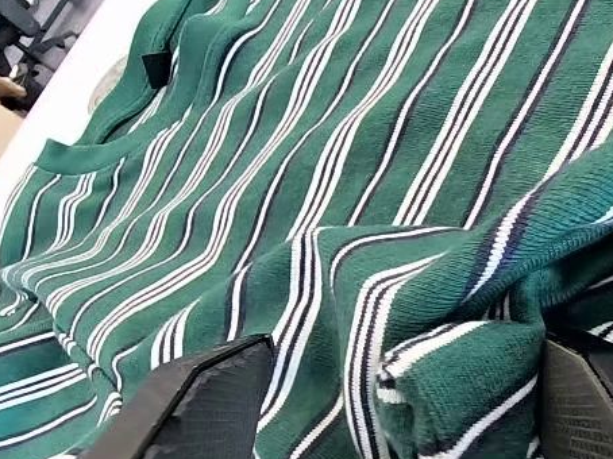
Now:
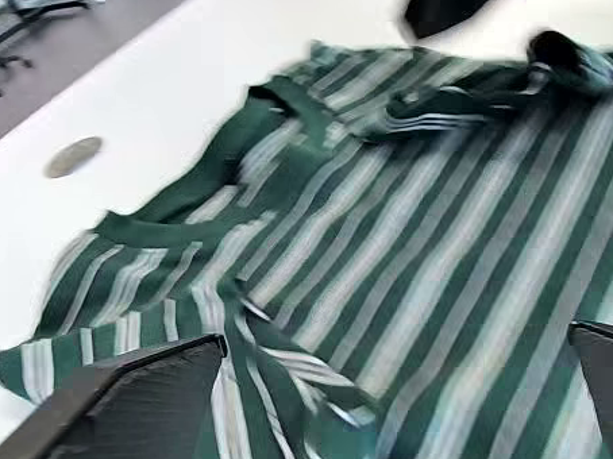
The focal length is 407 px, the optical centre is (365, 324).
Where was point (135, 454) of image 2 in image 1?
on the gripper
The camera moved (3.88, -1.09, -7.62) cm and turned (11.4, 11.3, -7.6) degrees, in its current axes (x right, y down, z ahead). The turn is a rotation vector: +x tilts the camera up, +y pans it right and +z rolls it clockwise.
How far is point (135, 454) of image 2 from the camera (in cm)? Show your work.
Same point in image 1: it moves with the camera, so can't triangulate
Estimated depth ≈ 6.9 cm
